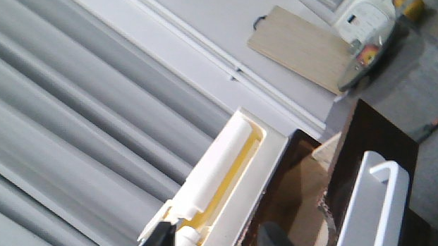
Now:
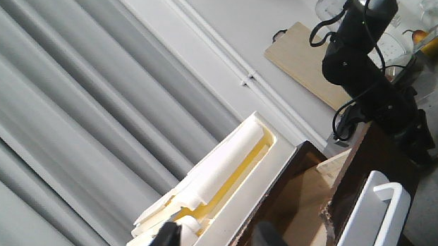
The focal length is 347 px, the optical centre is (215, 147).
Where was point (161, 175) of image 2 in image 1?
[163, 183]
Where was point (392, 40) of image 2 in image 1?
[373, 8]
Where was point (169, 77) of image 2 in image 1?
[156, 84]
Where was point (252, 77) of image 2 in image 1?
[239, 69]
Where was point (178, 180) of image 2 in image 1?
[180, 185]
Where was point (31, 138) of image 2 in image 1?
[26, 167]
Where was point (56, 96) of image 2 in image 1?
[45, 121]
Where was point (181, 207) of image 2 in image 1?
[178, 218]
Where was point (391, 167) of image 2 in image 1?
[385, 144]
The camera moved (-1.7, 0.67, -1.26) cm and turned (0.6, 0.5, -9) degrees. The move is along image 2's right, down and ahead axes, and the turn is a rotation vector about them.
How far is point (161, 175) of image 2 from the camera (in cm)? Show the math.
Match in image 1: (163, 183)
Lens distortion: small
Corrected for the turn = (163, 183) rotated by (-0.6, -0.5, 9) degrees = (155, 178)
Shift in x = 155 - 161 = -6 px, too small to triangulate
Depth by eye ≈ 92.5 cm
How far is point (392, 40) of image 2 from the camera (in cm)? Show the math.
Match in image 1: (373, 8)
Lens distortion: small
Corrected for the turn = (373, 8) rotated by (-0.6, -0.5, 9) degrees = (388, 39)
Shift in x = 388 - 392 = -4 px, too small to triangulate
Depth by eye ≈ 111.1 cm
